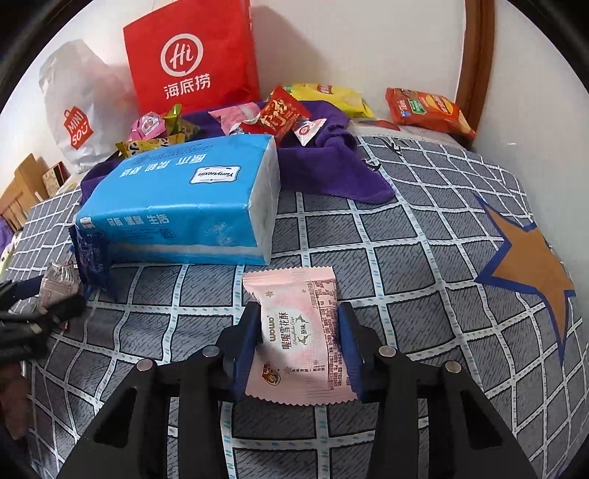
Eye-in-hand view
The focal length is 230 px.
Which is farther from the spot the photo was taken from, the point at <225, 130> or the point at <282, 149>?
(A) the point at <282, 149>
(B) the point at <225, 130>
=> (B)
Can you tell me which is farther away, the point at <286, 153> or the point at <152, 343>?
(A) the point at <152, 343>
(B) the point at <286, 153>
=> (B)
what depth is the point at <196, 206> at
(A) 4.1 inches
(B) 6.6 inches
=> (A)
The point at <429, 306> is how far from the camera?
(A) 2.8 inches
(B) 1.7 inches
(C) 4.7 inches
(D) 1.0 inches
=> (C)
Where along the depth axis is the point at <396, 273>, counting from the camera?
(A) 7.9 inches
(B) 5.3 inches
=> (B)
Let me check the distance from the point at <429, 306> to the point at <152, 343>.
(A) 1.7 inches
(B) 6.7 inches
(C) 2.7 inches
(D) 4.2 inches
=> (B)
